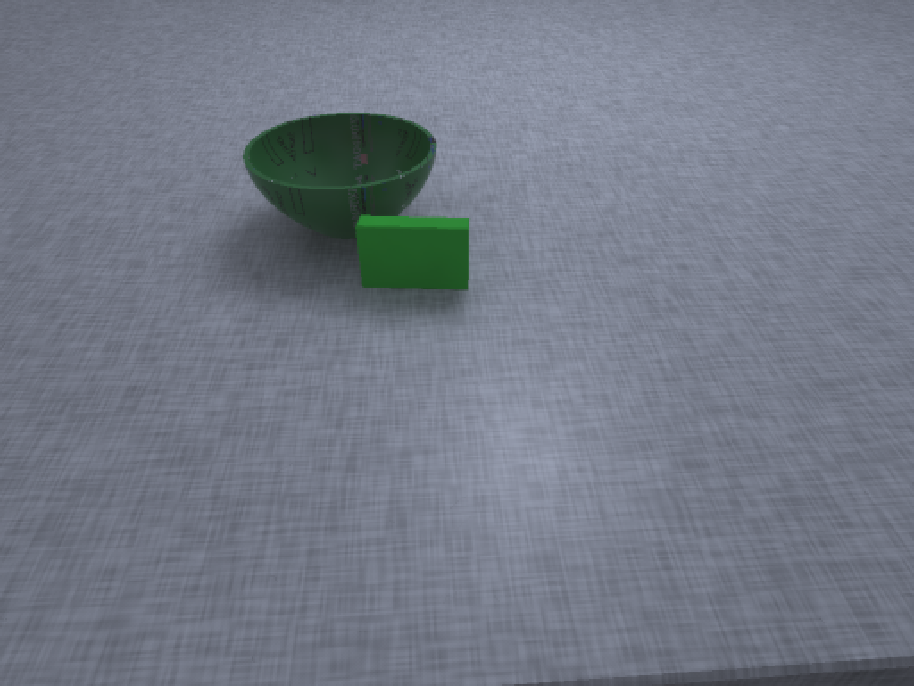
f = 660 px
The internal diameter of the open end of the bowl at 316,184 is 9.5 centimeters.
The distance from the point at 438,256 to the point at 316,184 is 11.6 centimeters.
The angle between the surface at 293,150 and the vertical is 26 degrees.
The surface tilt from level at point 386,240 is 90 degrees.
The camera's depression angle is 39 degrees.
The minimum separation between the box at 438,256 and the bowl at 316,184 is 0.8 centimeters.
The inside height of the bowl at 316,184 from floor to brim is 4.3 centimeters.
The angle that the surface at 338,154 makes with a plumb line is 34 degrees.
